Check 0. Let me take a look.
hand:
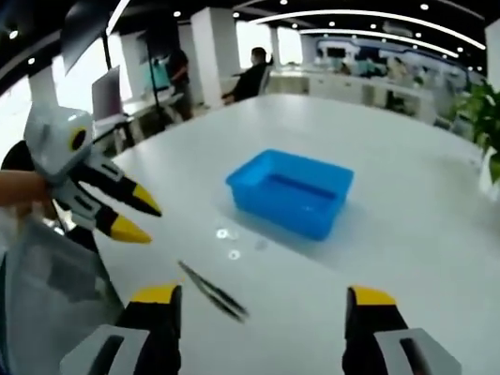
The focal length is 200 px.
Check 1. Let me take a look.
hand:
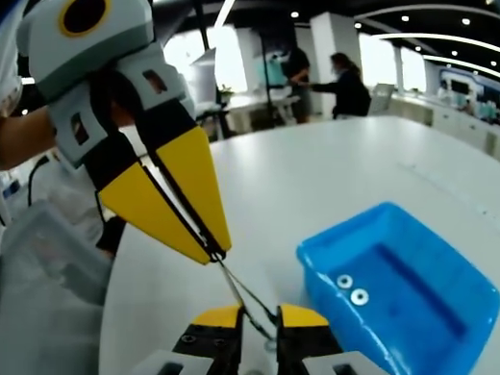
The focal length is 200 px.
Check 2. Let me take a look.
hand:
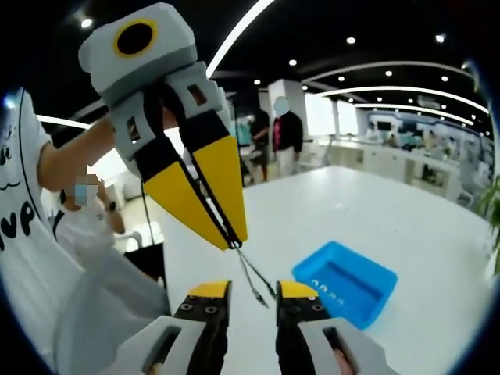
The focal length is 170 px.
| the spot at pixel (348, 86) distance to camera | 3.31 m |
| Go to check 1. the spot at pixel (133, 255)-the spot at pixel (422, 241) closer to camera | the spot at pixel (422, 241) |
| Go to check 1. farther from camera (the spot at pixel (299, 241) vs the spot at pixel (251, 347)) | the spot at pixel (299, 241) |
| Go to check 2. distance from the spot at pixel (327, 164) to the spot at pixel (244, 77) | 2.94 m |
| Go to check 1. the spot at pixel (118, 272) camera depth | 0.22 m |
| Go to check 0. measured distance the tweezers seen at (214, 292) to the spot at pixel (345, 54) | 5.34 m |
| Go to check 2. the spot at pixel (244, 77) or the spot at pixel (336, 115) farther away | the spot at pixel (336, 115) |
